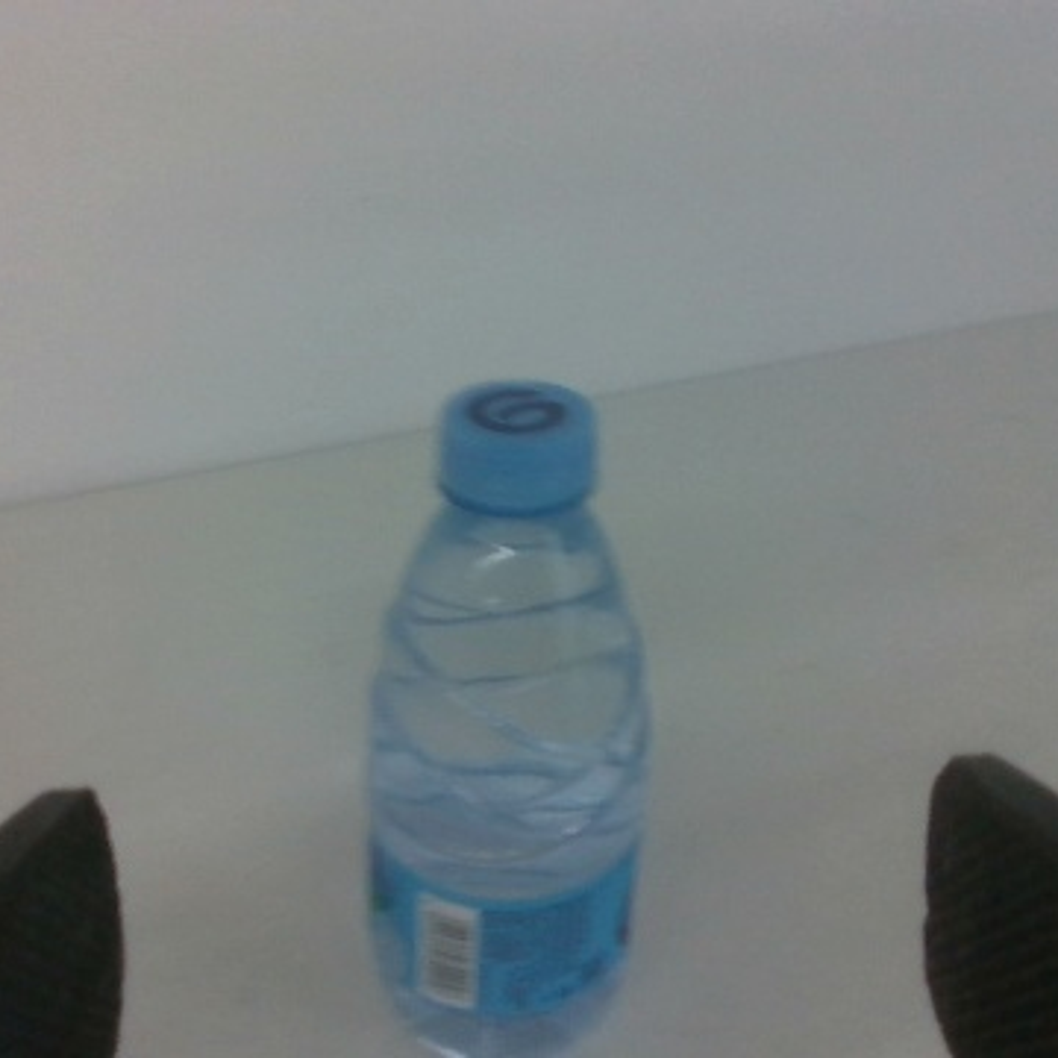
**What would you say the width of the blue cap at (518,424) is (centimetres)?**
around 3.0 cm

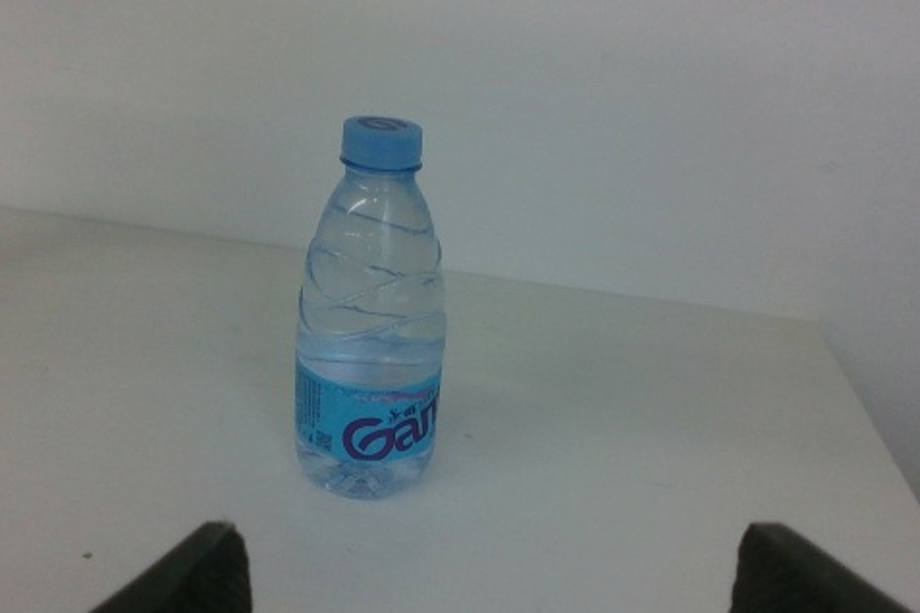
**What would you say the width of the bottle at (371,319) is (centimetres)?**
around 6.3 cm

